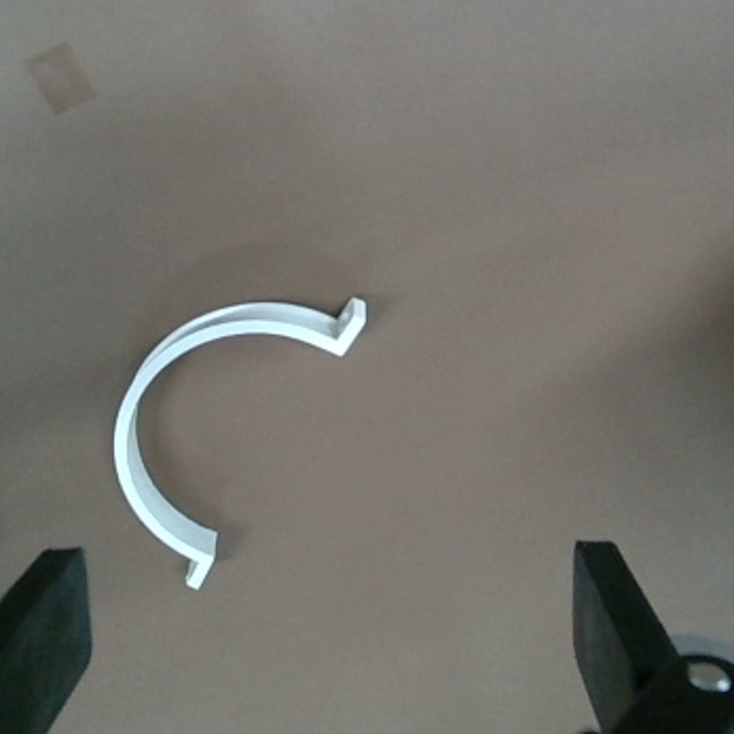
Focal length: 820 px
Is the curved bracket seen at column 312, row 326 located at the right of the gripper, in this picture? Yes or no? No
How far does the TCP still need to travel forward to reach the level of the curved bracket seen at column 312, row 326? Still 276 millimetres.
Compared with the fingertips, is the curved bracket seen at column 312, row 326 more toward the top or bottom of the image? The curved bracket seen at column 312, row 326 is nearer the top of the image than the fingertips.
